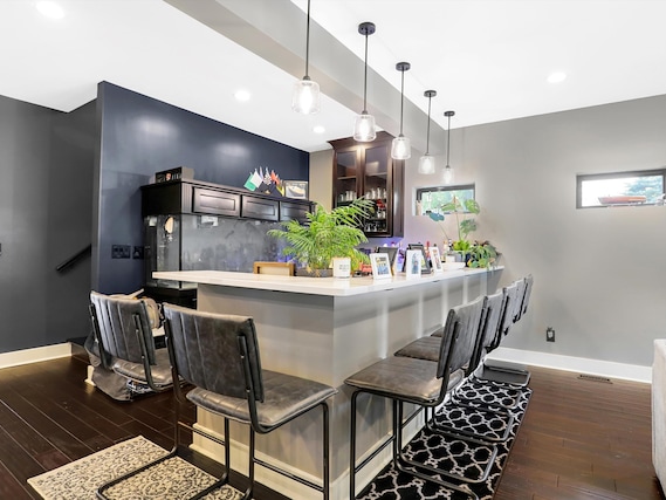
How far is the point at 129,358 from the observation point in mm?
1842

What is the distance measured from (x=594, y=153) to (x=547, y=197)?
0.60 m

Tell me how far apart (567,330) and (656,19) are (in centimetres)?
288

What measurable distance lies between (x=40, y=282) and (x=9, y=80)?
203 centimetres

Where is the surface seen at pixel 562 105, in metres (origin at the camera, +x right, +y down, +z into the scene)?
(2.42, -1.52, 3.90)

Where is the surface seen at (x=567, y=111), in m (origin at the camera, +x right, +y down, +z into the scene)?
(2.53, -1.50, 4.00)

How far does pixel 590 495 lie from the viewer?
6.13 ft

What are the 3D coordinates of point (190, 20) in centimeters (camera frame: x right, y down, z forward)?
(-97, -157, 255)

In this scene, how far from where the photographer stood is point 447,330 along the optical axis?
5.32ft

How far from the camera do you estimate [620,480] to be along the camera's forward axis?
1.99 metres

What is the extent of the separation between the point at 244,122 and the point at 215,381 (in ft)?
12.9

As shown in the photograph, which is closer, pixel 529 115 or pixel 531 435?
pixel 531 435

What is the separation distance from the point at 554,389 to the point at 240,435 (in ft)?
9.29

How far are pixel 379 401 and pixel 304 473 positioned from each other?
55 cm

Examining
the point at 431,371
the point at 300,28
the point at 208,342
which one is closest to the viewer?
the point at 208,342

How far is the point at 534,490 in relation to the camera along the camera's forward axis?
1.90m

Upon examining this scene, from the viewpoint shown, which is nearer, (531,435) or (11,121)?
(531,435)

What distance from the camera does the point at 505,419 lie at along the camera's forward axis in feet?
8.77

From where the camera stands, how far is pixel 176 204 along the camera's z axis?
3.64 meters

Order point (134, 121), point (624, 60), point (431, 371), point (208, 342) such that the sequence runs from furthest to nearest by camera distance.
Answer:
point (134, 121)
point (624, 60)
point (431, 371)
point (208, 342)

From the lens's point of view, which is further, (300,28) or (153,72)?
(153,72)

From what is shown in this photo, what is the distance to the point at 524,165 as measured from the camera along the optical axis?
13.9ft

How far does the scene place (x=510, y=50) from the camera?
9.34ft
